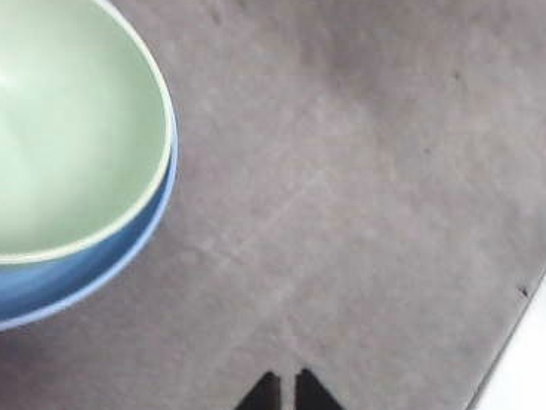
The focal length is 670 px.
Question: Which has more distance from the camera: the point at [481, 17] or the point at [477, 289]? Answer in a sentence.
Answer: Checking the point at [477, 289] against the point at [481, 17], the farther from the camera turns out to be the point at [481, 17].

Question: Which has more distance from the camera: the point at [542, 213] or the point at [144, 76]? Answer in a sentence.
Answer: Checking the point at [144, 76] against the point at [542, 213], the farther from the camera turns out to be the point at [542, 213].

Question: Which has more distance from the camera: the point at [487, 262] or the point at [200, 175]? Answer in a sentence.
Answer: Checking the point at [200, 175] against the point at [487, 262], the farther from the camera turns out to be the point at [487, 262].

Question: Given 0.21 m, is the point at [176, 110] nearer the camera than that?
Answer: no

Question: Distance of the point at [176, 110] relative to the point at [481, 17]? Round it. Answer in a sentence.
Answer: From the point at [481, 17] to the point at [176, 110] it is 0.29 m.

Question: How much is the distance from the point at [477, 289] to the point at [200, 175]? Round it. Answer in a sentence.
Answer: Measured in 3D, the distance from the point at [477, 289] to the point at [200, 175] is 0.18 m.

